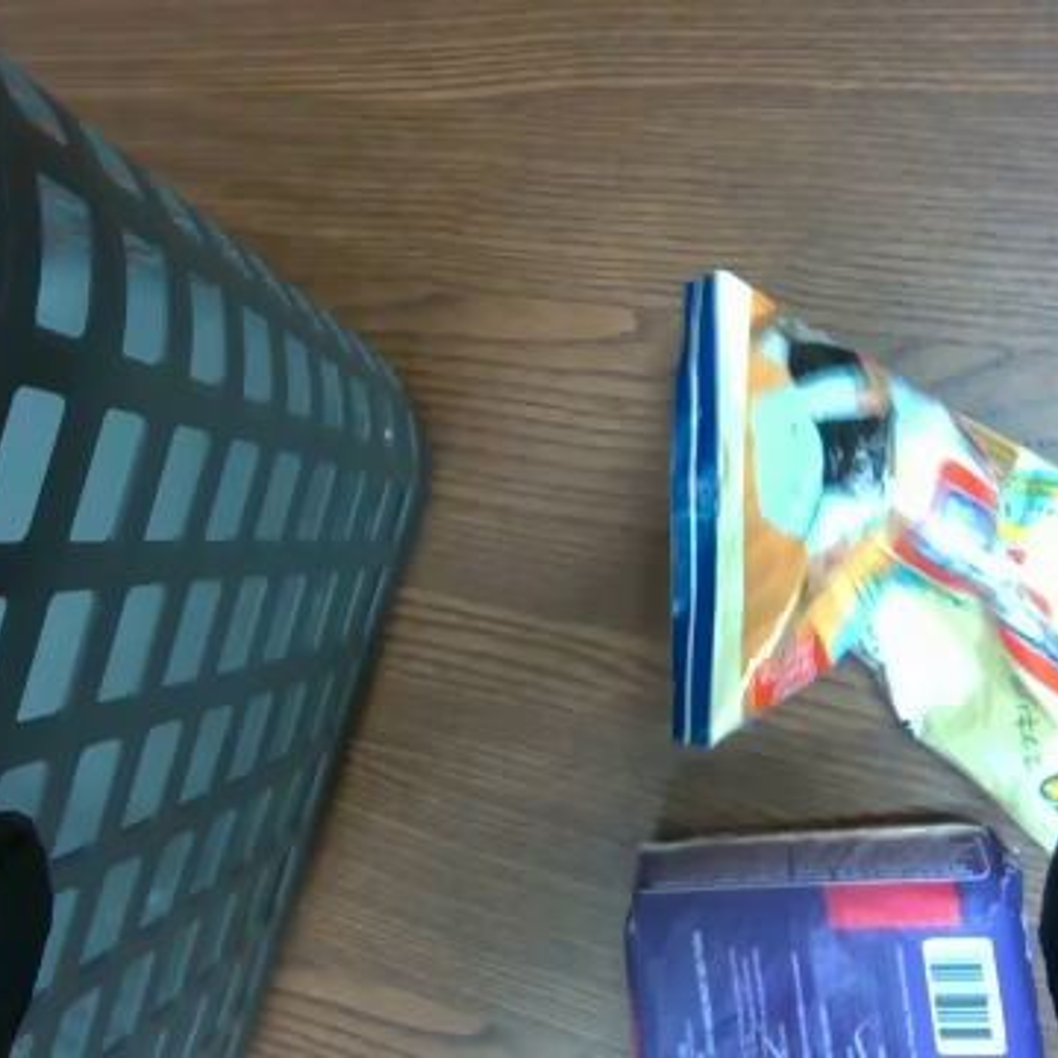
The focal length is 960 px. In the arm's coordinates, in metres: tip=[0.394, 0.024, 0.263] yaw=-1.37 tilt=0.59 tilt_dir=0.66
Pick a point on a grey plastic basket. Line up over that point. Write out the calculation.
Grey plastic basket: pixel (72, 518)
Going straight down, the gripper lands at: (733, 670)
Gap right in the image ≈ -0.104 m
Gap up in the image ≈ 0.041 m
Image right, in the arm's axes = (cos(yaw), sin(yaw)) = (cos(-1.37), sin(-1.37)) = (0.199, -0.980)
Image up, in the arm's axes = (-sin(yaw), cos(yaw)) = (0.980, 0.199)
Move = gap right × image right + gap up × image up = -0.104 × (0.199, -0.980) + 0.041 × (0.980, 0.199) = (0.019, 0.110) m
New position = tip + move = (0.394, 0.024) + (0.019, 0.110) = (0.413, 0.134) m
Length of the move = √(0.019² + 0.110²) = 0.112 m
Lined up already (within 0.02 m)? 0.112 ≥ 0.02, so no
